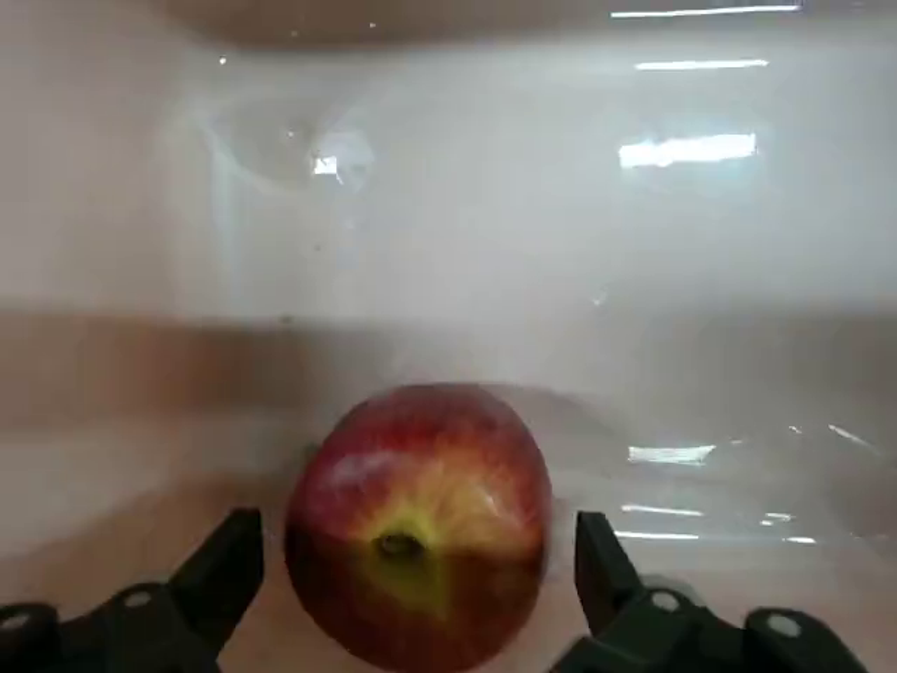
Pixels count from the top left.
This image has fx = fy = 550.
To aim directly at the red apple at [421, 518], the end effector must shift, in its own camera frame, up.
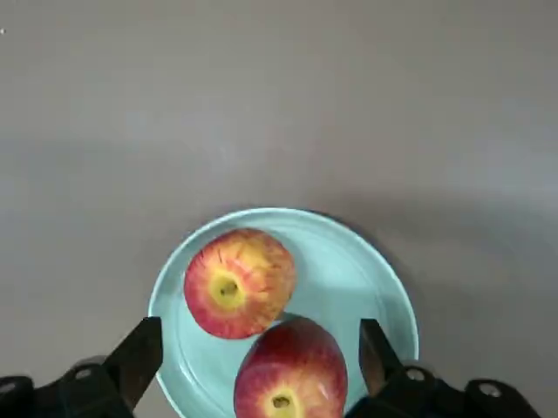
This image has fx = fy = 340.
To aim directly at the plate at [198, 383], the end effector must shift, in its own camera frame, down.
